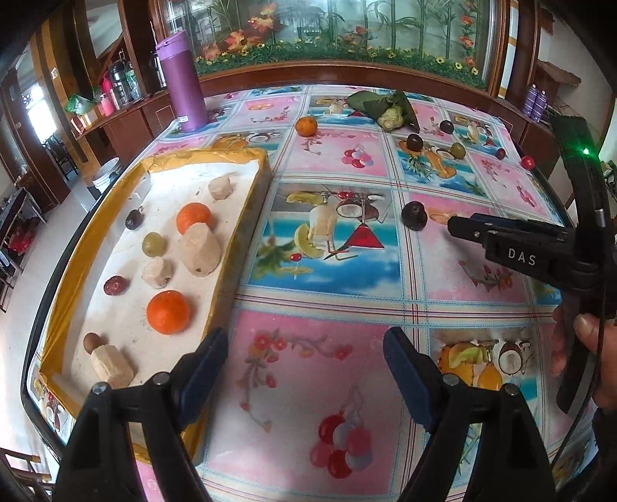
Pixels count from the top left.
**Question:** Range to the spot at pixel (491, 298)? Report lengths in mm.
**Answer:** ~161 mm.

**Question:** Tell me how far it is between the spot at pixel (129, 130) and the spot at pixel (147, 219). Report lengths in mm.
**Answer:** ~1411 mm.

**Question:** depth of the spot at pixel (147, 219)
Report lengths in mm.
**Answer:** ~235 mm.

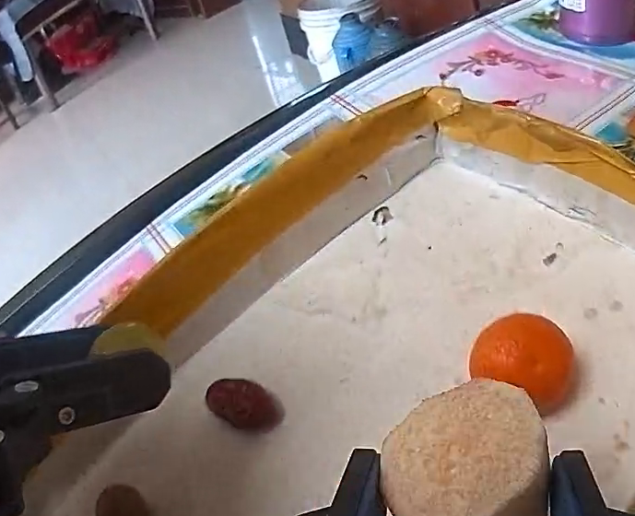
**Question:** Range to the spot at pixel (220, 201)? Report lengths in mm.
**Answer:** ~334 mm.

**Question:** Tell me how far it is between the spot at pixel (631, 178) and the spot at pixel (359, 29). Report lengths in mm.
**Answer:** ~1574 mm.

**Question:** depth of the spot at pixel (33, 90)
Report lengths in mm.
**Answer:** ~3372 mm.

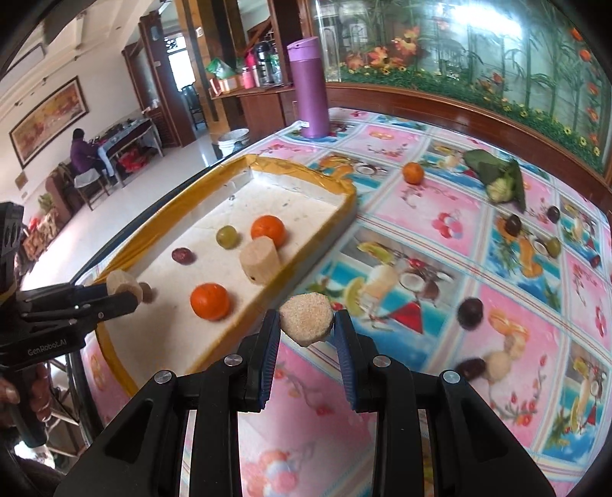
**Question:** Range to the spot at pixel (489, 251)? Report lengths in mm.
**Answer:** ~201 mm.

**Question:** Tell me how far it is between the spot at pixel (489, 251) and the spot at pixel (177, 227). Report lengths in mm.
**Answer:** ~380 mm.

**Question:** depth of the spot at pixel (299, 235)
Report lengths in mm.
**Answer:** ~252 mm.

